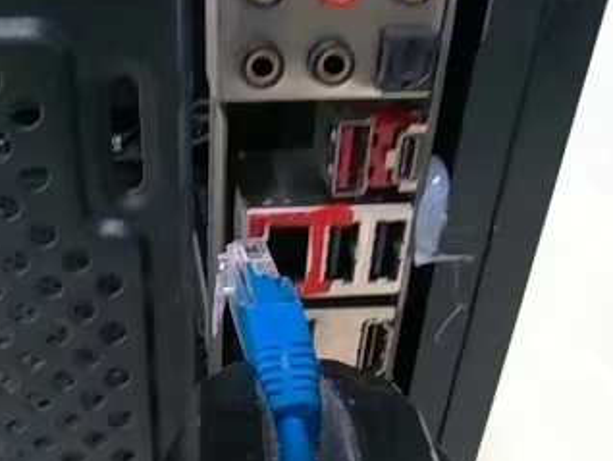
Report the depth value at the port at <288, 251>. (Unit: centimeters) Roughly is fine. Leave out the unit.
15
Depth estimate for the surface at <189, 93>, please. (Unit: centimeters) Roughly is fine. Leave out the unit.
13
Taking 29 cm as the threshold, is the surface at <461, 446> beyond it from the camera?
no
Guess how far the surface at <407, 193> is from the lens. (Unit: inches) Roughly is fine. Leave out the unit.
6
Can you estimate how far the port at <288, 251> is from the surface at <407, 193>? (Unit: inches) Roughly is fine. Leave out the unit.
1
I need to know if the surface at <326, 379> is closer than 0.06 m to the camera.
no
